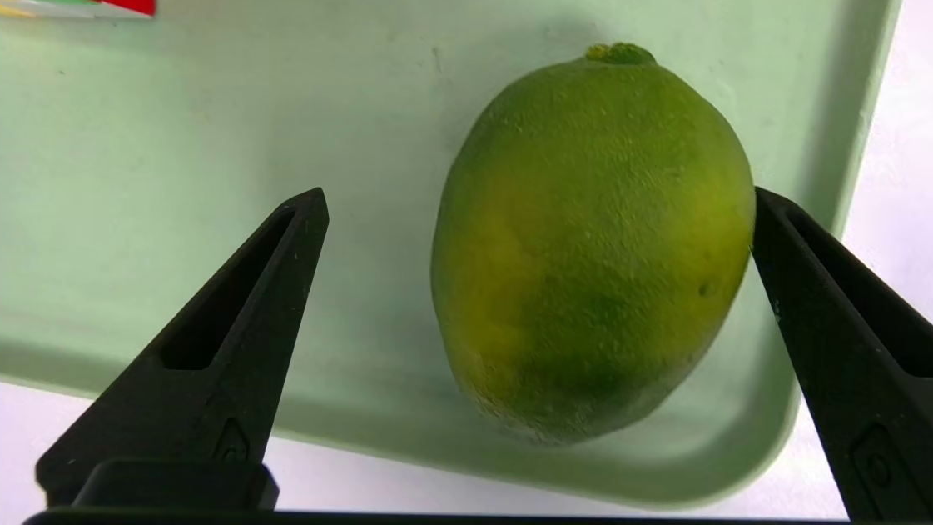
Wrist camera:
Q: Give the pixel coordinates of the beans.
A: Can't see any beans.
Q: green lime visible? Reply YES or NO.
A: YES.
